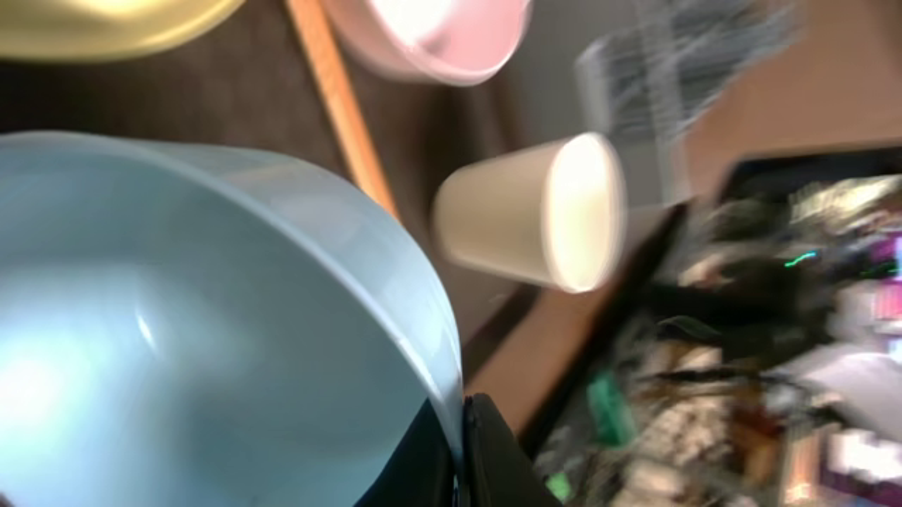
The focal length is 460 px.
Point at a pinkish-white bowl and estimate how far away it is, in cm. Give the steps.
Position in the image: (446, 41)
Endpoints: (347, 42), (519, 42)
Size in pixels = 519 - 347 = 172 px
Physical size ≈ 8.7 cm
Depth = focal length · physical size / size in pixels = 460 · 8.7 / 172 = 23.3 cm
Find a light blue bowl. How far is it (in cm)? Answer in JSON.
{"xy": [230, 349], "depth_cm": 14.5}
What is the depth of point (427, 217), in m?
0.263
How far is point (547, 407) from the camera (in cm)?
37.1
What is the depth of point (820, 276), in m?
0.384
